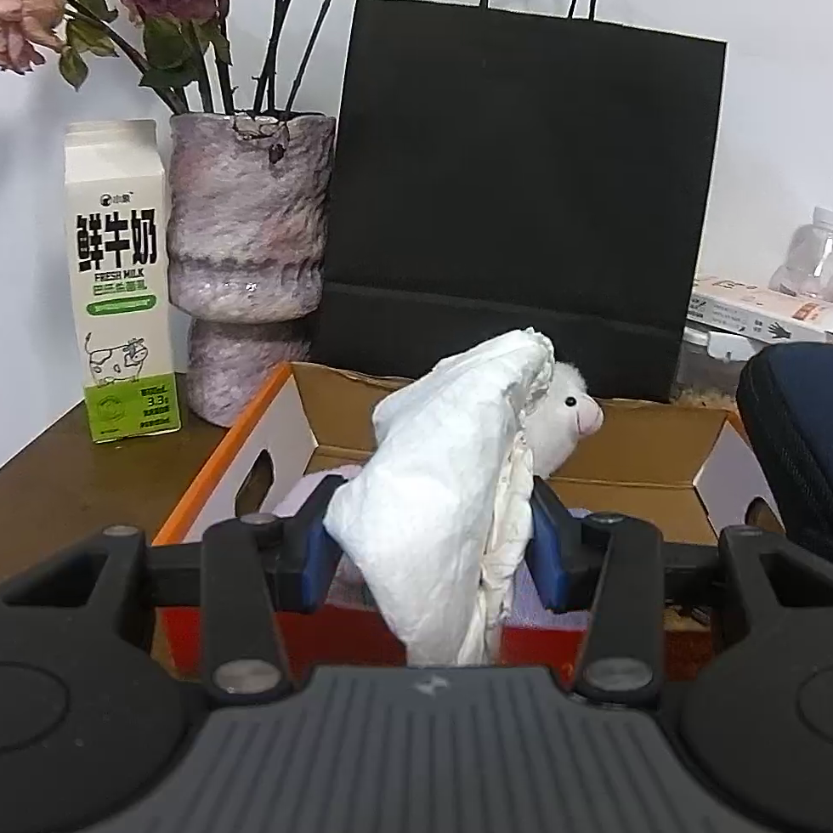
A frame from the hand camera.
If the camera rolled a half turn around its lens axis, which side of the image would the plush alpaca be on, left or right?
left
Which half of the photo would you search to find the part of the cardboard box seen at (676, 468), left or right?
right
